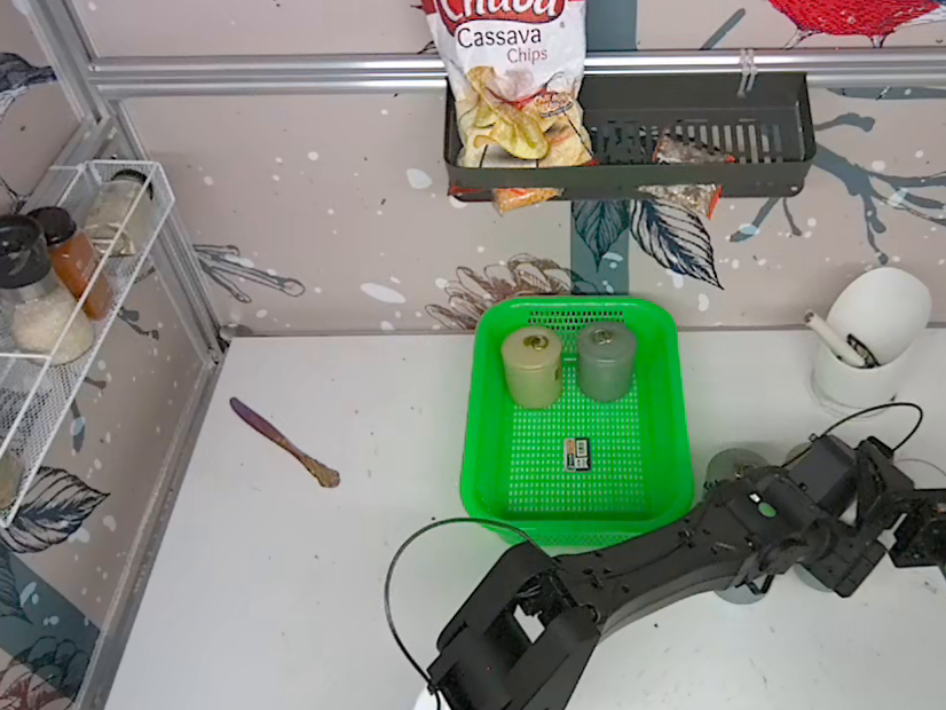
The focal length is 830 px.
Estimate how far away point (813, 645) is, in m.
0.92
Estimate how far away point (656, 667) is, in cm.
91.1
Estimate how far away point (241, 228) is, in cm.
113.7
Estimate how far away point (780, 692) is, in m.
0.89
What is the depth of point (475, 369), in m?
1.05
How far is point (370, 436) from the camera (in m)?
1.12
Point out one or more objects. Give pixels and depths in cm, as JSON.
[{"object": "yellow tea canister", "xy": [533, 354], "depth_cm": 108.5}, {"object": "green tea canister", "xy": [604, 347], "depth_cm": 108.6}, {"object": "small snack packet", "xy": [676, 151], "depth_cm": 92.5}, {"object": "Chuba cassava chips bag", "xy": [512, 64], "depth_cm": 85.1}, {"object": "green plastic basket", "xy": [577, 431], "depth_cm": 110.7}, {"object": "white spoon in holder", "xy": [848, 353], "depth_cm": 106.4}]
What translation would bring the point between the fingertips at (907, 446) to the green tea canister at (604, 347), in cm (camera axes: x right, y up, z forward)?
-24.2, 10.8, 37.9
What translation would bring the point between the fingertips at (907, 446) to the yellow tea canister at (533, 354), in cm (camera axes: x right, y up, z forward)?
-33.4, 9.9, 37.8
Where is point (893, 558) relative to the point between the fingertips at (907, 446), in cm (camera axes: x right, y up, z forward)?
-3.5, -8.4, -6.1
